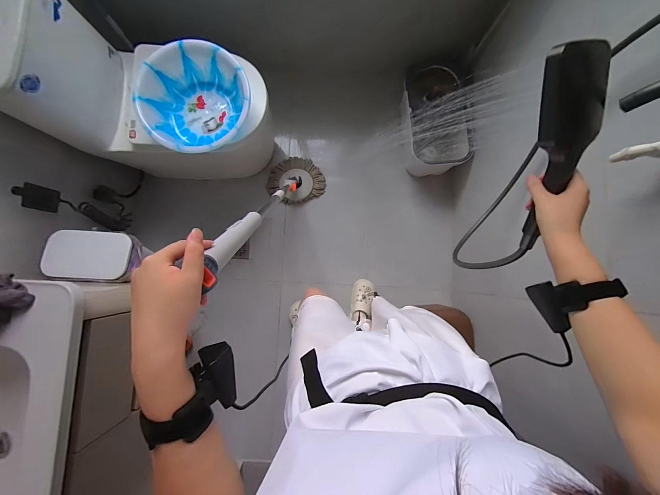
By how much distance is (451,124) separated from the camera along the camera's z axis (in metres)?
1.131

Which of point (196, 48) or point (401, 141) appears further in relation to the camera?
point (401, 141)

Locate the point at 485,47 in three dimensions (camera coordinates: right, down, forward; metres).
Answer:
(0.546, -0.703, 1.011)

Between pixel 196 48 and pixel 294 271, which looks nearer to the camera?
pixel 196 48

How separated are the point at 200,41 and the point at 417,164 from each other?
0.917 metres

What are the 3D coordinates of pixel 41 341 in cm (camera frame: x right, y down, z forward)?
(-54.7, 17.9, 54.6)

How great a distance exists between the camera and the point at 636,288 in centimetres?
53.1

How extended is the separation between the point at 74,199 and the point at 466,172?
1.443 m

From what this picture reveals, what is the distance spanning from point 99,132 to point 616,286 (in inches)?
50.71

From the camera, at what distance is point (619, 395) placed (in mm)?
303

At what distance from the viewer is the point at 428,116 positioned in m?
1.165

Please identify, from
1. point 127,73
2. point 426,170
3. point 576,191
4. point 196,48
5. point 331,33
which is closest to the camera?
point 576,191

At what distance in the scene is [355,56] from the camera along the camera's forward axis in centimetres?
144.9

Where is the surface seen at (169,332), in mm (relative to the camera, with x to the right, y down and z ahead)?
(-140, 74, 252)

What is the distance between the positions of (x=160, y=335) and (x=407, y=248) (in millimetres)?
1191

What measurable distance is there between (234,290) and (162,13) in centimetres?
114.2

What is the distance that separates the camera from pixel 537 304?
1.356 ft

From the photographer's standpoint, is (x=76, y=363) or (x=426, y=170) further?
(x=426, y=170)

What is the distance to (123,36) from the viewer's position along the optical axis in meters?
1.096

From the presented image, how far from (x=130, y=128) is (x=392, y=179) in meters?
1.035

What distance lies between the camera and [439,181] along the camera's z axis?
1.252m

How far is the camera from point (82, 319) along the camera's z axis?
575mm

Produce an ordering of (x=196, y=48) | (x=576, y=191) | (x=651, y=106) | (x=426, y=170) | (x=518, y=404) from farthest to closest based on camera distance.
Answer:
1. (x=426, y=170)
2. (x=196, y=48)
3. (x=518, y=404)
4. (x=651, y=106)
5. (x=576, y=191)
